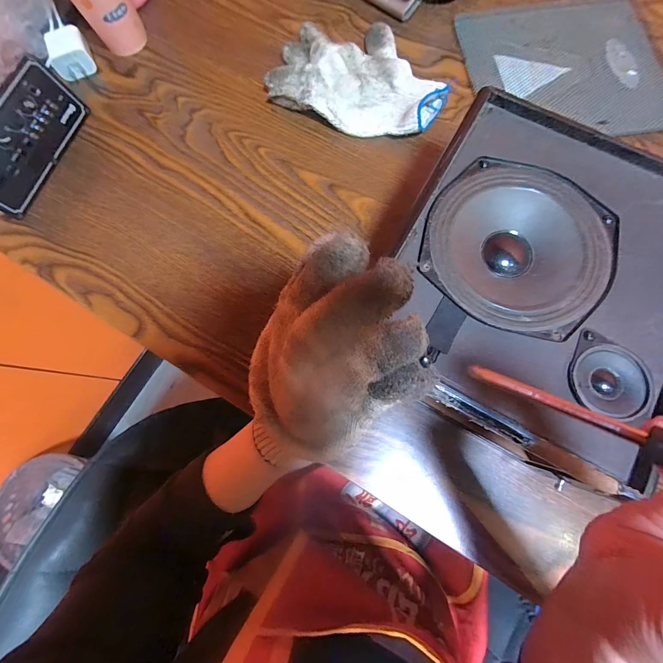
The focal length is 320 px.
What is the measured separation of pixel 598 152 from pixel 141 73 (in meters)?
0.477

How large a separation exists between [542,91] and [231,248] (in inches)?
15.21

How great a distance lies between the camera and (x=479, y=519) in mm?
275

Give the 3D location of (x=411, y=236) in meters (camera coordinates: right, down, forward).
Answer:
(0.059, -0.070, 0.236)

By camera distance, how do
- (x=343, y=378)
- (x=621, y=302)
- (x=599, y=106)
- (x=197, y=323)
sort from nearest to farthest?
(x=343, y=378), (x=621, y=302), (x=197, y=323), (x=599, y=106)

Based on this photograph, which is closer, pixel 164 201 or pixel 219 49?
pixel 164 201

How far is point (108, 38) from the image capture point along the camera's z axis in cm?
36.0

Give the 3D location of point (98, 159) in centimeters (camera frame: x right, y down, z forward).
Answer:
(-25.4, -18.7, 34.9)

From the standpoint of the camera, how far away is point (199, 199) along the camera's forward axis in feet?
1.122

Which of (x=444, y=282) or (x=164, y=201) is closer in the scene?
(x=444, y=282)

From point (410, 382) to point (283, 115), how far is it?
0.349 meters

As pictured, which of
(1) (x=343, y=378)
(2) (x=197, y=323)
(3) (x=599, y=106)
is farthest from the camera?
(3) (x=599, y=106)

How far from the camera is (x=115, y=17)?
0.345m

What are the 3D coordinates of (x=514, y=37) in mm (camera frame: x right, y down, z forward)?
(214, -344, 375)

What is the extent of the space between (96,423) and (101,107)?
0.891m

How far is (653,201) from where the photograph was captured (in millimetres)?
235

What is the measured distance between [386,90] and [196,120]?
0.710ft

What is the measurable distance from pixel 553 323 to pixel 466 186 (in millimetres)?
118

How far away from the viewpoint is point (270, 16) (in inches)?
15.16

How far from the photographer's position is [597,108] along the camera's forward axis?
1.166 feet

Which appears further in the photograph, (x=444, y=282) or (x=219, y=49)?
(x=219, y=49)

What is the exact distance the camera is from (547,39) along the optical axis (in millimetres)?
374

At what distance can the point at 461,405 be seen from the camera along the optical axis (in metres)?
0.204
